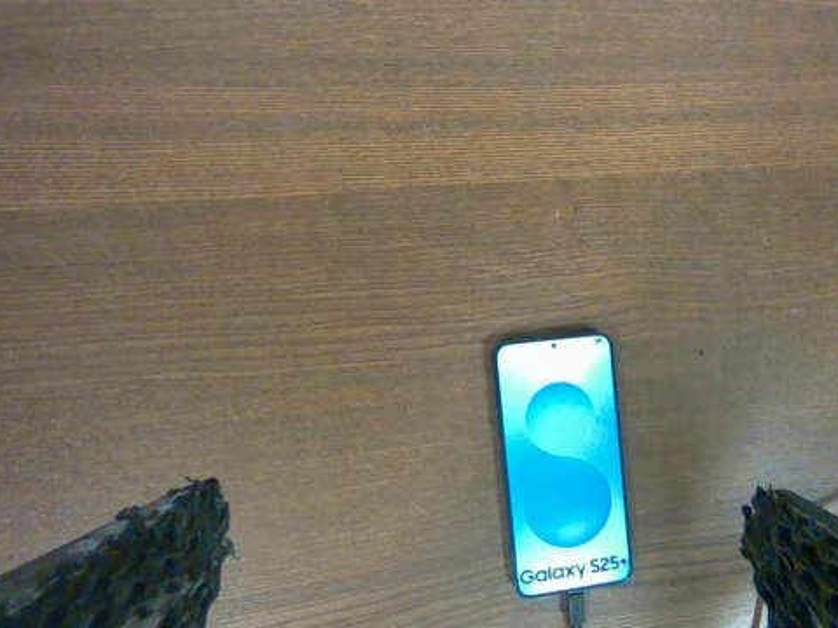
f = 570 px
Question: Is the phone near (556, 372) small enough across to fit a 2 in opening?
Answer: nope

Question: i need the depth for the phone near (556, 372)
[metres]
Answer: 0.352 m

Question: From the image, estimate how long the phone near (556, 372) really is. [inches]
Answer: 6.2 in

